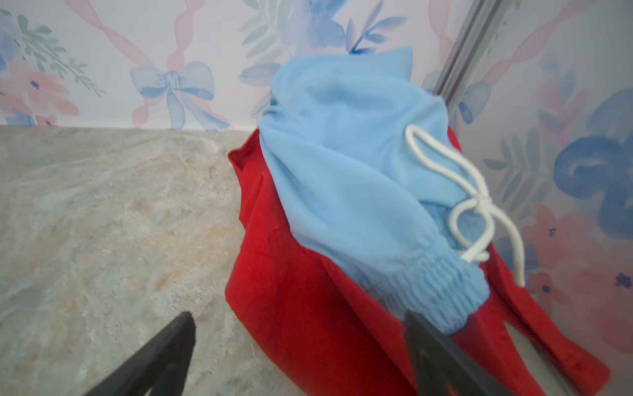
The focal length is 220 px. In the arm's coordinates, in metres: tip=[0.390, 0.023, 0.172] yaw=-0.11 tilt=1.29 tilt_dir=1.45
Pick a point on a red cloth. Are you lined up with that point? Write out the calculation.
Red cloth: at (321, 329)
Where the gripper would land if lowered straight down: (290, 378)
Gap right in the image: about 0.025 m
Gap up in the image: about 0.031 m
Image right, in the arm's axes = (cos(yaw), sin(yaw)) = (cos(-0.11), sin(-0.11)) = (0.994, -0.110)
Image up, in the arm's axes = (-sin(yaw), cos(yaw)) = (0.110, 0.994)
Move = gap right * image right + gap up * image up = 0.025 * (0.994, -0.110) + 0.031 * (0.110, 0.994) = (0.028, 0.028) m
New position = tip + move = (0.390, 0.023) + (0.028, 0.028) = (0.418, 0.051) m
Length of the move = sqrt(0.028^2 + 0.028^2) = 0.040 m
Lined up (within 0.02 m)? 0.040 >= 0.02, so no
